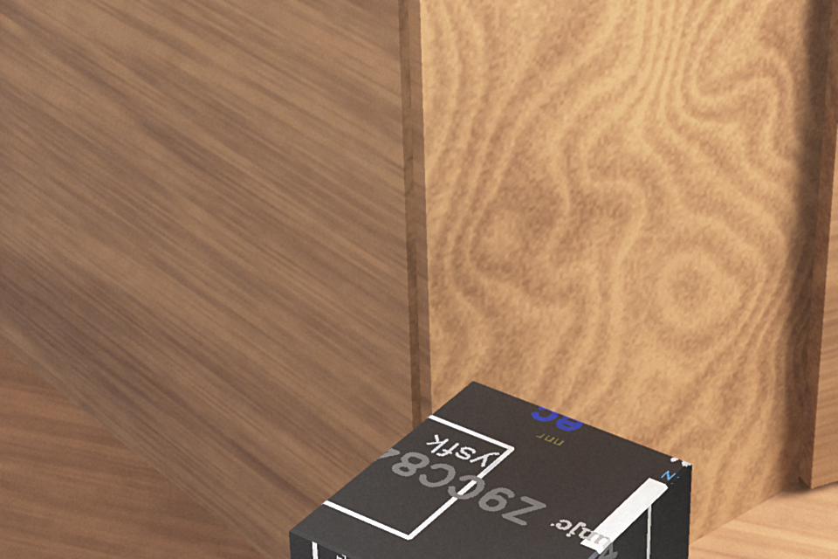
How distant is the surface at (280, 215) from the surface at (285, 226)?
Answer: Around 4 mm
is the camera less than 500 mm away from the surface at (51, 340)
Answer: No
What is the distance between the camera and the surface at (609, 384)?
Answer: Around 798 mm
